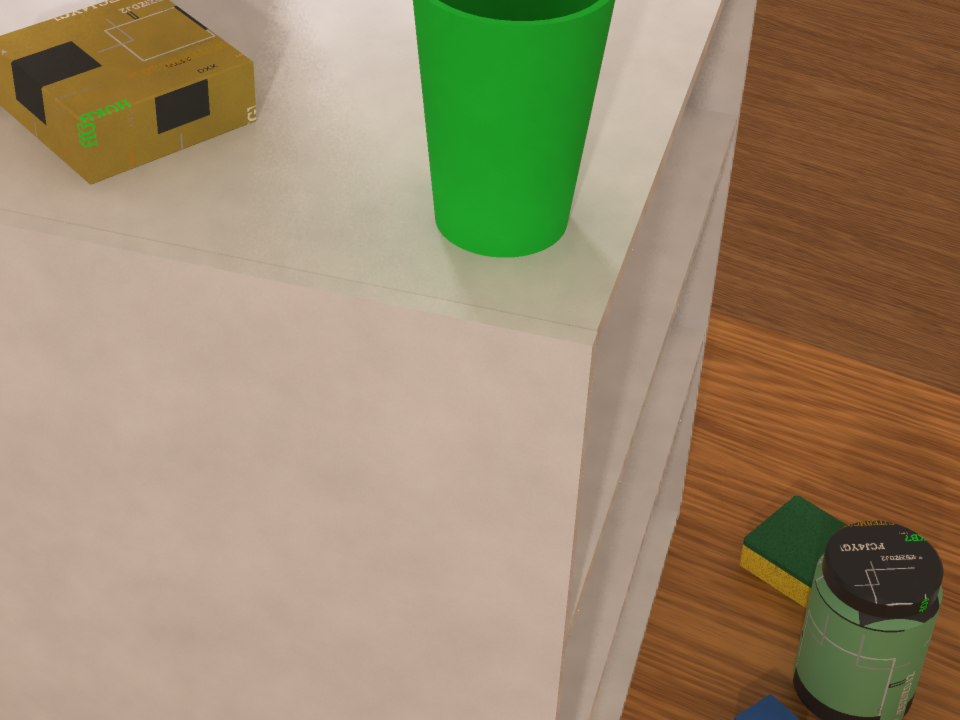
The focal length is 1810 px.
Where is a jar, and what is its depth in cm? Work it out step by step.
Position in the image: (868, 623)
Edges: (807, 610), (930, 637)
Apparent size = √((930 - 807)² + (637 - 610)²) = 126 px
Real size ≈ 7.3 cm
Distance from the camera = focal length × real size / apparent size = 1810 × 7.3 / 126 = 104.9 cm
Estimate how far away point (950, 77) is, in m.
3.134
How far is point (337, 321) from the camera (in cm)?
65.3
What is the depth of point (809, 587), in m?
1.188
